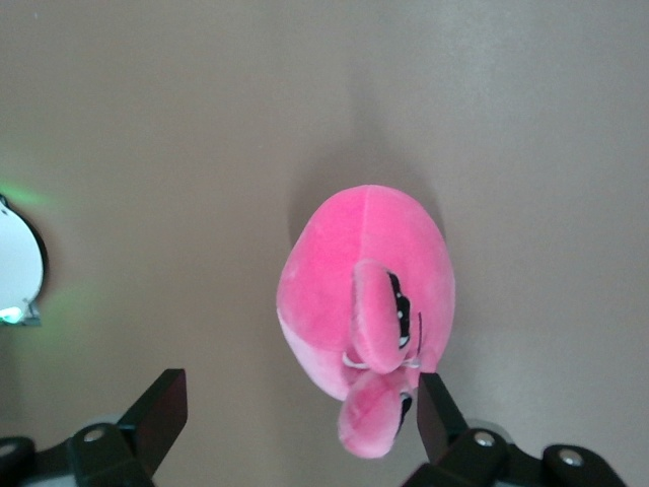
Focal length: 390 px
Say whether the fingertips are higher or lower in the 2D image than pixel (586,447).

In the 2D image, the fingertips appear higher than pixel (586,447).

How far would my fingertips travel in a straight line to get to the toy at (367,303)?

Around 60 mm, I'd say.

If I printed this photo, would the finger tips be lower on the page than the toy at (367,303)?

Yes.

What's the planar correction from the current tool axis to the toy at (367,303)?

Go 31 mm right and 30 mm up.

